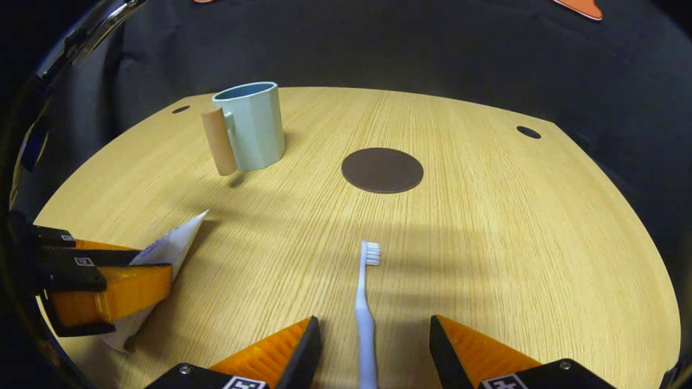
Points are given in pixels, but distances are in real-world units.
[INFO] the spot at pixel (168, 279) to the spot at pixel (398, 102) straight line: 19 inches.
[INFO] camera-nearest of the pale wood-grain desktop seen at (537, 261) and the faceted pale-blue cup seen at (253, 124): The pale wood-grain desktop.
[INFO] straight-line distance the slim toothbrush seen at (364, 349) to the pale wood-grain desktop seen at (537, 261): 7 inches.
[INFO] the spot at pixel (328, 288) vs the slim toothbrush seen at (364, 349) nearer: The slim toothbrush seen at (364, 349).
[INFO] the spot at pixel (435, 73) camera distance: 19 inches.
